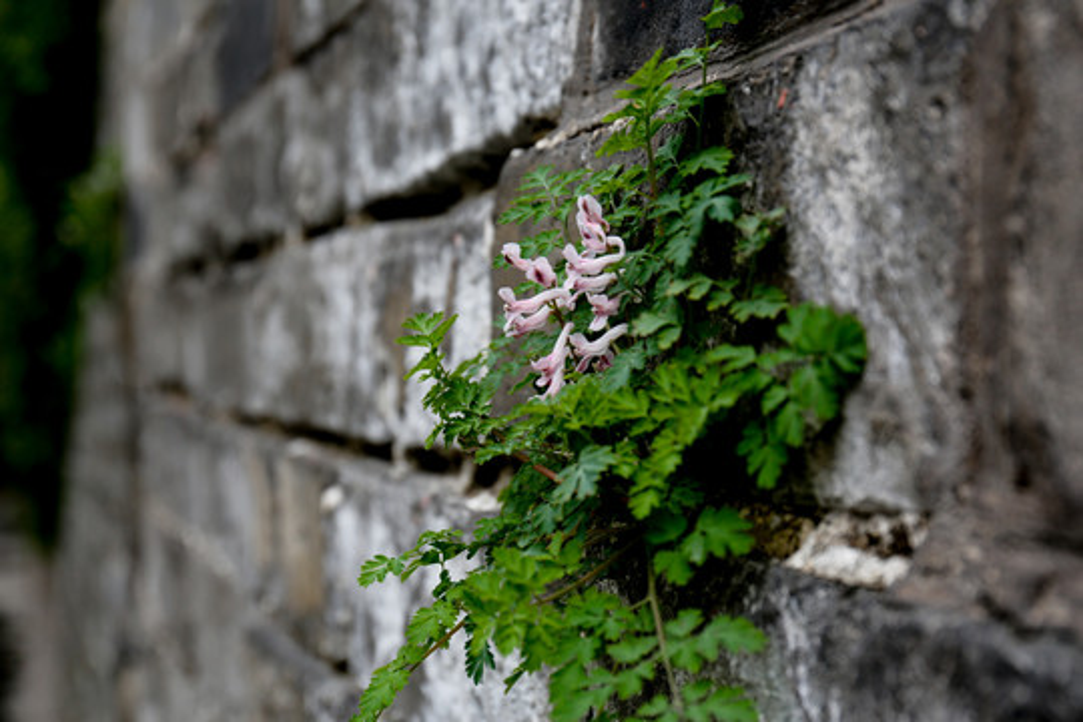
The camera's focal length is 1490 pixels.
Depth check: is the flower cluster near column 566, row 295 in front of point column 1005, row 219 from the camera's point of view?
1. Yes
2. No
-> 2
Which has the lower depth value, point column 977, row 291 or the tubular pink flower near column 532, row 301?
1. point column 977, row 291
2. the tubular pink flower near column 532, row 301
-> 1
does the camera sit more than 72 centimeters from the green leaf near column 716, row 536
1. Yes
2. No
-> 2
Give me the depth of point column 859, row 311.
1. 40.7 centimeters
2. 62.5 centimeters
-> 1
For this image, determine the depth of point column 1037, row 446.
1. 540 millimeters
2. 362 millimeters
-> 2
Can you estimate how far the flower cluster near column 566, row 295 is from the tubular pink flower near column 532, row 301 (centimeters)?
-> 1.1 centimeters
